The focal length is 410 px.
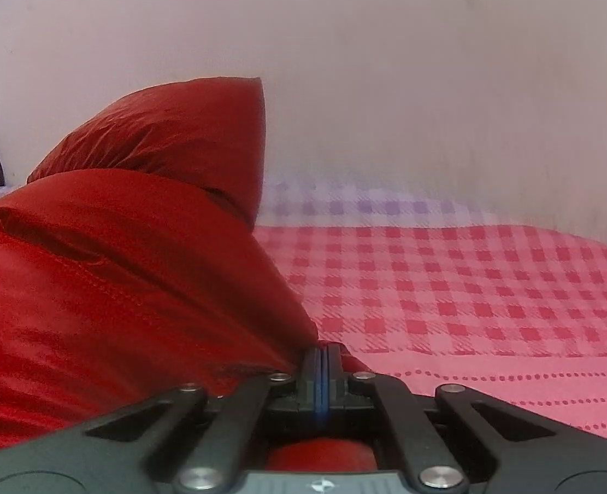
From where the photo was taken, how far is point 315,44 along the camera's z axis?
0.329 metres

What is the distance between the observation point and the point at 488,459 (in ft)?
0.200

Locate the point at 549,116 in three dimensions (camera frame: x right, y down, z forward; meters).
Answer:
(0.205, -0.113, 0.284)

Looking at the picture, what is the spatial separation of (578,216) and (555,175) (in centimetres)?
4.8

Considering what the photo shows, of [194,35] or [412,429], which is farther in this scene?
[194,35]

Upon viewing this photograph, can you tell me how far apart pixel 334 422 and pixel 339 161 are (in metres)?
0.306

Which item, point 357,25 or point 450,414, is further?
point 357,25

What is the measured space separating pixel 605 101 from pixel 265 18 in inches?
12.25

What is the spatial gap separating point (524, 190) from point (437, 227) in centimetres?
8.9

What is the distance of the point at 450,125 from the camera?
32.1 cm

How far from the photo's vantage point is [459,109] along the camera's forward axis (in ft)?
1.026

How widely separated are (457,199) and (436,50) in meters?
0.135

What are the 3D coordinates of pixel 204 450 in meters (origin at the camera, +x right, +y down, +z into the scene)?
(-0.018, 0.036, 0.065)

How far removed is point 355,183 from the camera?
370 mm

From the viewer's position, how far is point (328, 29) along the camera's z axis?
0.320m

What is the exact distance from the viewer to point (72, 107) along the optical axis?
436mm

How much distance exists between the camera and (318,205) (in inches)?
14.92

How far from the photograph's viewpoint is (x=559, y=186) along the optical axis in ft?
1.005

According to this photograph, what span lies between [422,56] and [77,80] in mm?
402

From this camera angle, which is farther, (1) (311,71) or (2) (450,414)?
(1) (311,71)

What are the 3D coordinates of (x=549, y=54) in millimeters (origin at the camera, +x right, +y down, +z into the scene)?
(198, -161, 259)
